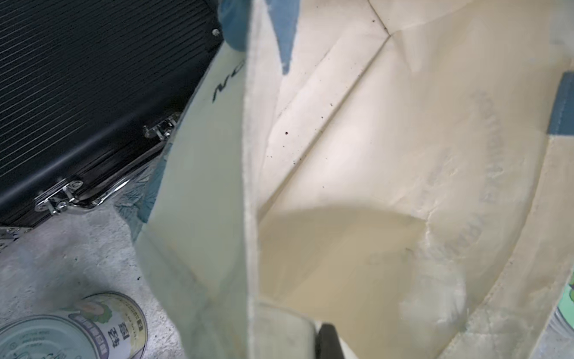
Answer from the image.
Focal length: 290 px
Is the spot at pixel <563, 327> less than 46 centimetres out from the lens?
yes
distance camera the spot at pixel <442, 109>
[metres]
0.282 metres
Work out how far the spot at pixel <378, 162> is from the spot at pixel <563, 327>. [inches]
8.0 inches
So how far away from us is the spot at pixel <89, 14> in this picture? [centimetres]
24.8 centimetres
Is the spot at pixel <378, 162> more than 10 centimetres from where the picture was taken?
yes
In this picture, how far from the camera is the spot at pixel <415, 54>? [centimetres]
30.6 centimetres
